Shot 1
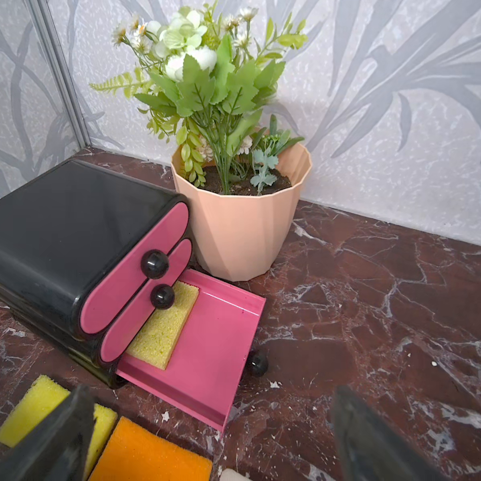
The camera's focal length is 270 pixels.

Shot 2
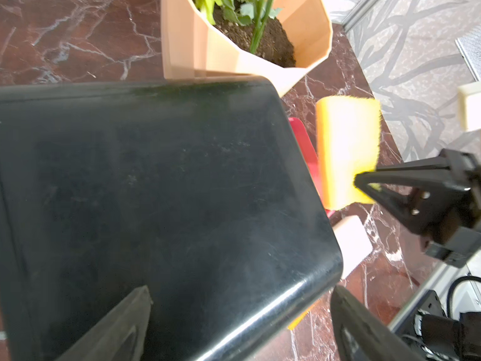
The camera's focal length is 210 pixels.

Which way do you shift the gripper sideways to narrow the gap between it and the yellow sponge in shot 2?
Right.

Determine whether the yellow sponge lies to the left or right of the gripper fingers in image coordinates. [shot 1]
Left.

